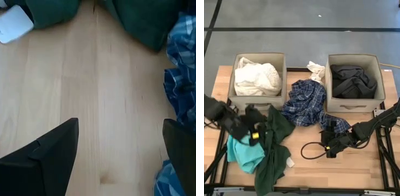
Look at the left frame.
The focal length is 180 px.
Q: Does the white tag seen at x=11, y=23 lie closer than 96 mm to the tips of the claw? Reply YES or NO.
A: NO
